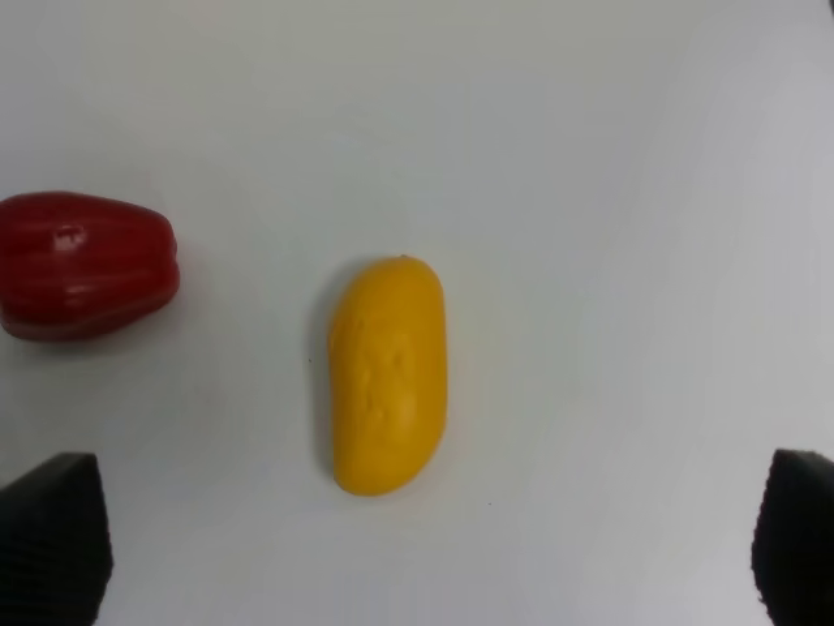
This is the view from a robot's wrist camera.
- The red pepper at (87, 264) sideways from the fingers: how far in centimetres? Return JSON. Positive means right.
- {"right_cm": -15.2}
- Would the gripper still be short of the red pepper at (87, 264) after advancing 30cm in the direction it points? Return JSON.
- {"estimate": false}
